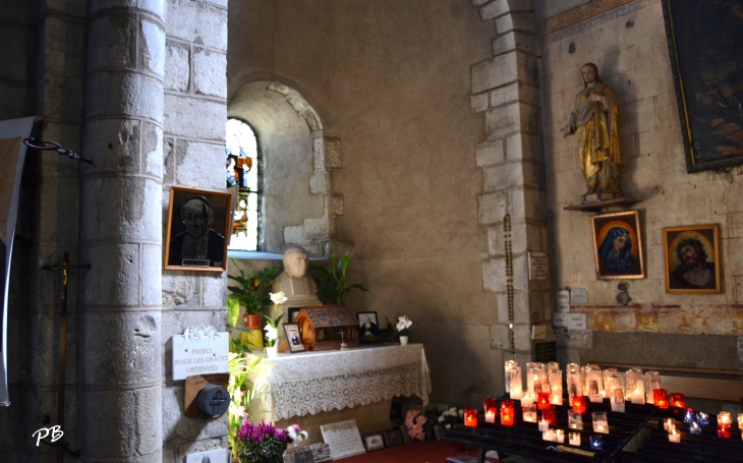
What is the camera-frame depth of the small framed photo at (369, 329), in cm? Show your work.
Edges: (368, 311), (368, 343)
Actual span parallel to the image plane ≈ 28.5 cm
Apparent span = 343 − 311 = 32 px
Focal length ≈ 640 px
Depth = focal length × actual span ÷ apparent span = 640 × 28.5 ÷ 32 = 570.0 cm
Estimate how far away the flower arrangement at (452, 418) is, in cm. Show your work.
Edges: (438, 418), (463, 418)
Actual span parallel to the image plane ≈ 21.6 cm
Apparent span = 463 − 438 = 25 px
Depth = focal length × actual span ÷ apparent span = 640 × 21.6 ÷ 25 = 553.0 cm
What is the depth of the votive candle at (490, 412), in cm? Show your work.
Edges: (489, 398), (491, 423)
Actual span parallel to the image plane ≈ 14.6 cm
Apparent span = √((491 − 489)² + (423 − 398)²) = 25 px
Depth = focal length × actual span ÷ apparent span = 640 × 14.6 ÷ 25 = 373.8 cm
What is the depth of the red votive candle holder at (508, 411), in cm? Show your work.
Edges: (507, 399), (507, 426)
Actual span parallel to the image plane ≈ 14.8 cm
Apparent span = 426 − 399 = 27 px
Depth = focal length × actual span ÷ apparent span = 640 × 14.8 ÷ 27 = 350.8 cm
